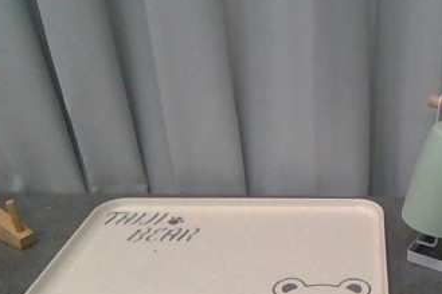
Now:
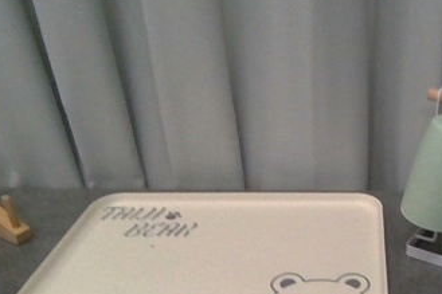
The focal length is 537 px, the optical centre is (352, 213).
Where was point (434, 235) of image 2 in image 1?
[435, 241]
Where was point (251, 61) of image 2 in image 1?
[254, 67]
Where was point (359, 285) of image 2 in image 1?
[360, 290]
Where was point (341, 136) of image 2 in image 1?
[343, 142]
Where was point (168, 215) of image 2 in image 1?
[171, 220]
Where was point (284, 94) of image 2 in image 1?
[286, 100]
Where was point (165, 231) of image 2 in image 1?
[168, 236]
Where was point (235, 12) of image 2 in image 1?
[238, 19]
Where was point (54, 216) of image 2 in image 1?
[57, 221]
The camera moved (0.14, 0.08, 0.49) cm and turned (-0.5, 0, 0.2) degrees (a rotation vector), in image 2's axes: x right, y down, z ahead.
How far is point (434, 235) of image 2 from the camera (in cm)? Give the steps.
Match in image 1: (435, 241)
Lens distortion: small
Corrected for the turn = (435, 241) rotated by (0.5, 0, -0.2) degrees = (435, 236)
Parallax in x = 435 - 434 = 1 px, too small to triangulate
Estimated depth ≈ 63.3 cm
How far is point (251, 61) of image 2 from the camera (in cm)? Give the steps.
Match in image 1: (254, 67)
Lens distortion: small
Corrected for the turn = (254, 67) rotated by (0.5, 0, -0.2) degrees = (253, 62)
Parallax in x = 253 - 251 = 2 px, too small to triangulate
Estimated depth ≈ 66.8 cm
